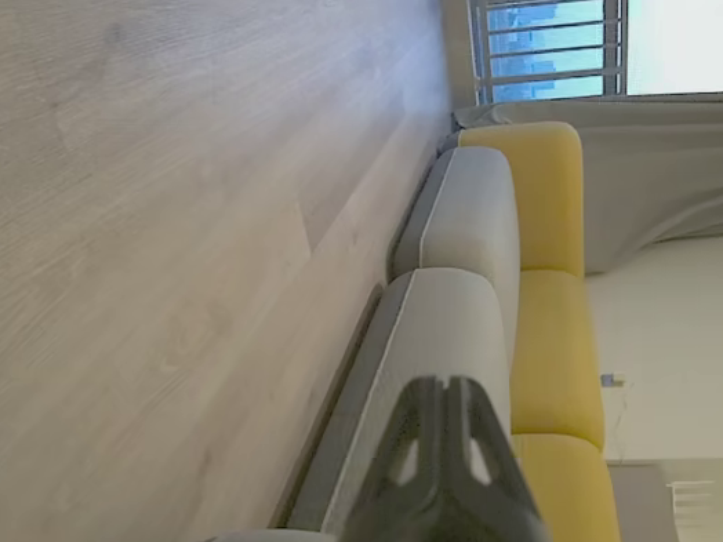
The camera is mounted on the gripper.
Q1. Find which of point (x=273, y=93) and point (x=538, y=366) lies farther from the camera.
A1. point (x=538, y=366)

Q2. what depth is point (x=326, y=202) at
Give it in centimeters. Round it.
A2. 158

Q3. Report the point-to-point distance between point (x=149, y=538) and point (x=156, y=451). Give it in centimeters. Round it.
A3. 11

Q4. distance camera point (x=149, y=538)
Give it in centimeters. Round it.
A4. 85

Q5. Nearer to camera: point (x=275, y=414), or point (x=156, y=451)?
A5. point (x=156, y=451)

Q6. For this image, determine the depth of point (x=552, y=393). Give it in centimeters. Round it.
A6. 220

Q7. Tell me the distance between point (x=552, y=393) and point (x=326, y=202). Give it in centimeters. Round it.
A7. 111

